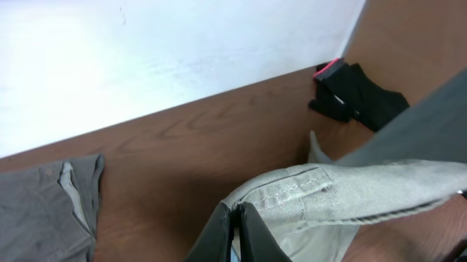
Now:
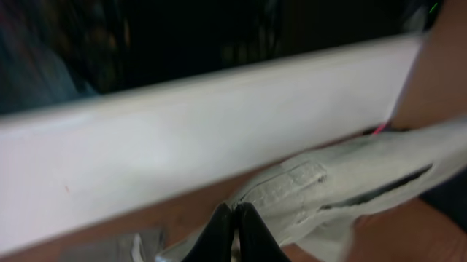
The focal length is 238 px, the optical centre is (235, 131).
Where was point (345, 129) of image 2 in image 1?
[299, 62]
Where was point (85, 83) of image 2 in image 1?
out of view
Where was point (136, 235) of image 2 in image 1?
[67, 163]
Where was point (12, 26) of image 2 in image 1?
out of view
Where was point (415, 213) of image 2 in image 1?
[357, 137]
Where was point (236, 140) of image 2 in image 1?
[183, 61]
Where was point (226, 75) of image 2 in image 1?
out of view
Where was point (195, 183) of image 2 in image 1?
[137, 112]
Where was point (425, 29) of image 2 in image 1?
out of view
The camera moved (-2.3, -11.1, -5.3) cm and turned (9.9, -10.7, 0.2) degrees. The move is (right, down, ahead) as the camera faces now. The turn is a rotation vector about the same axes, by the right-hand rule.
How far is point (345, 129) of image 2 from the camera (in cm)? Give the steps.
Same point in image 1: (299, 62)
Lens distortion: small
Without the rotation = (299, 62) rotated by (-9.9, 10.7, -0.2) degrees = (346, 101)
Shift in y = 101 - 129 = -28 px
Pixels from centre = 101 - 131 = -30 px
Depth = (focal length · move down - pixels from centre · move ahead) / shift = (238 · (-11.1) - (-30) · (-5.3)) / (-28) = (-2641.8 - 159) / (-28) = -2800.8 / (-28) = 100.0 cm
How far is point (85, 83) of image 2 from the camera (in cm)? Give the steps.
Same point in image 1: out of view, so can't triangulate
Depth ≈ 57.2 cm
